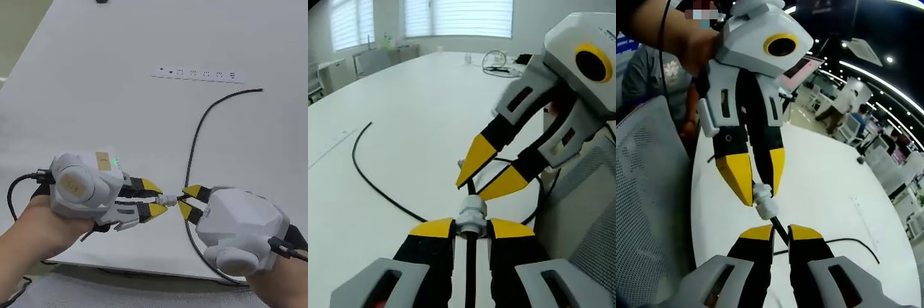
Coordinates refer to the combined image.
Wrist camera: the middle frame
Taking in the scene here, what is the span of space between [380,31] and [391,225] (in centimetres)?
365.8

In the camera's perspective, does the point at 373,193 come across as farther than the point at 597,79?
Yes

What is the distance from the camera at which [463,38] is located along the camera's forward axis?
222.9 cm

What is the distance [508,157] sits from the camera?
1.415 ft

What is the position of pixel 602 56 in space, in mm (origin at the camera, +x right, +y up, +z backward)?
(80, 54, -69)

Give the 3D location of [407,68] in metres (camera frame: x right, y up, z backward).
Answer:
(-0.431, 0.650, -1.244)

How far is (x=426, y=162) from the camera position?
425mm

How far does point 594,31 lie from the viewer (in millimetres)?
65

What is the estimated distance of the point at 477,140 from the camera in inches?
5.97

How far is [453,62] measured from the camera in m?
1.39

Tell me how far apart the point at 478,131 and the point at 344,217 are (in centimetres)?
42.0

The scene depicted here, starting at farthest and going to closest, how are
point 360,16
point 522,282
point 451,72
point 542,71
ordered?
point 360,16
point 451,72
point 542,71
point 522,282

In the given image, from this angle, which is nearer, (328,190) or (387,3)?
(328,190)

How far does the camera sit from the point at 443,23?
2186mm

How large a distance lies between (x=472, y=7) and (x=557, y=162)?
2.68m

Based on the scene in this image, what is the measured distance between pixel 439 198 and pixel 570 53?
31.9 cm

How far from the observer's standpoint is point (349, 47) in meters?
3.12

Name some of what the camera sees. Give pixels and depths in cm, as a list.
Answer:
- gland [469,211]: 12.7 cm
